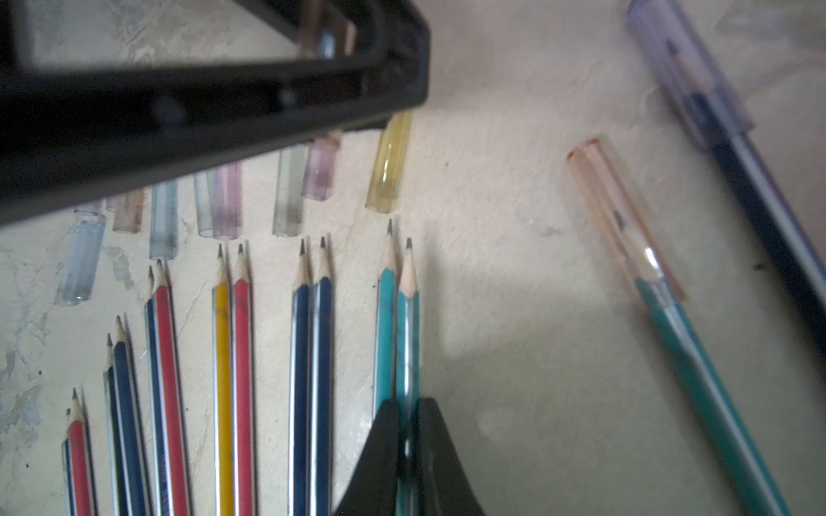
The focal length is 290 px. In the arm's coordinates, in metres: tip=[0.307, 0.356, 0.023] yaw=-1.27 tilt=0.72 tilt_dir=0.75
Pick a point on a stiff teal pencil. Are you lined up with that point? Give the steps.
Stiff teal pencil: at (407, 330)
Going straight down, the gripper lands at: (418, 413)
Gap right in the image ≈ -0.002 m
Gap up in the image ≈ 0.027 m
Image right, in the arm's axes = (cos(yaw), sin(yaw)) = (cos(-1.27), sin(-1.27)) = (0.296, -0.955)
Image up, in the arm's axes = (-sin(yaw), cos(yaw)) = (0.955, 0.296)
Move = gap right × image right + gap up × image up = -0.002 × (0.296, -0.955) + 0.027 × (0.955, 0.296) = (0.025, 0.010) m
Goal = tip + move = (0.307, 0.356) + (0.025, 0.010) = (0.332, 0.366) m
Distance to move = √(0.025² + 0.010²) = 0.027 m
Lined up (within 0.02 m)? 0.027 ≥ 0.02, so no
